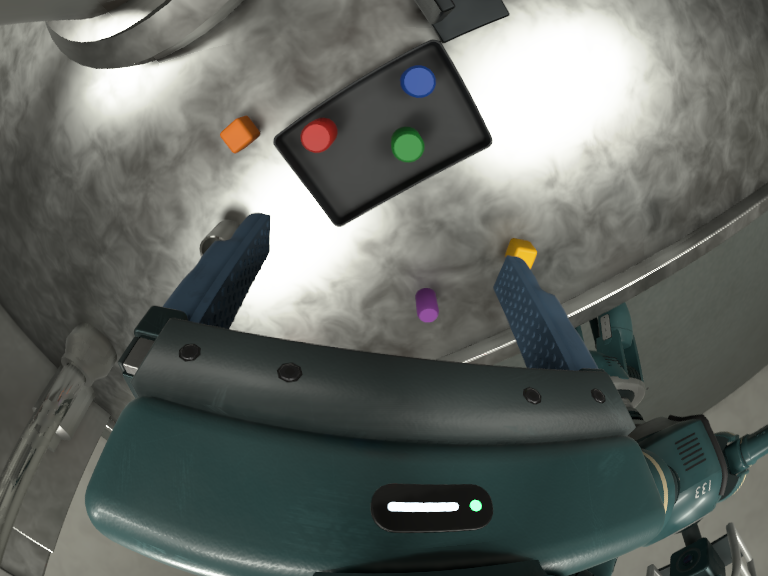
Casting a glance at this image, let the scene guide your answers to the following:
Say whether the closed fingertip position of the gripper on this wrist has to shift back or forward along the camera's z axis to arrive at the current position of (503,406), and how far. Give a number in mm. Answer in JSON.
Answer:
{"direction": "back", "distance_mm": 91}

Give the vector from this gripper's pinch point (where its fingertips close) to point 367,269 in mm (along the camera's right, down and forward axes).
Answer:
(-26, -10, 327)

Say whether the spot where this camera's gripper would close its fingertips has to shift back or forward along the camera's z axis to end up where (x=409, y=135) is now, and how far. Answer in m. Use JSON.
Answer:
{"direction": "forward", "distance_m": 0.174}

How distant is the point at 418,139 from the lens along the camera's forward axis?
12.92 inches

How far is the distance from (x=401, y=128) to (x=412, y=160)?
0.147 ft

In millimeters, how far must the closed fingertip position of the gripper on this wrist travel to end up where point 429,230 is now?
302

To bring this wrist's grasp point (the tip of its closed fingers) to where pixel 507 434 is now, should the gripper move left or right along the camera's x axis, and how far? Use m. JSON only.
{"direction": "right", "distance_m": 0.021}

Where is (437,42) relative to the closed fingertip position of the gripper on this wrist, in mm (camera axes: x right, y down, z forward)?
(54, -241, 128)

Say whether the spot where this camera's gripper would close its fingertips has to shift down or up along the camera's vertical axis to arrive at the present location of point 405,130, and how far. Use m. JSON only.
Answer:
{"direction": "up", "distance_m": 0.153}

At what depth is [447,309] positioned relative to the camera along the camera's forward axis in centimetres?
52.1

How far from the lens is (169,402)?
0.156 feet

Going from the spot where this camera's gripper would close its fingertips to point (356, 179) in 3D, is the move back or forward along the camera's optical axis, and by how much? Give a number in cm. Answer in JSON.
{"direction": "forward", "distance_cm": 24.6}

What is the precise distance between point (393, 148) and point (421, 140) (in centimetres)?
3.1

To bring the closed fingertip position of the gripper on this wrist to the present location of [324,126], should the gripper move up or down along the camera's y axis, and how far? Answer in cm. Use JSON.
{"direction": "up", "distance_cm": 15.5}

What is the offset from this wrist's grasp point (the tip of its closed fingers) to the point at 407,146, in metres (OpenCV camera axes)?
(0.023, -0.135, 0.181)

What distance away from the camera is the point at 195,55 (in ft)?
0.97

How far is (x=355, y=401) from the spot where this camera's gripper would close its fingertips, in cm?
10.2

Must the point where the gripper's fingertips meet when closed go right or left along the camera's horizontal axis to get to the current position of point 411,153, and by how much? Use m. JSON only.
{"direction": "right", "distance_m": 0.027}

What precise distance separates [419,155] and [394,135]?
37mm

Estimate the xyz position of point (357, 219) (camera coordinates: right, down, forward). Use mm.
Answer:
(-35, -91, 433)
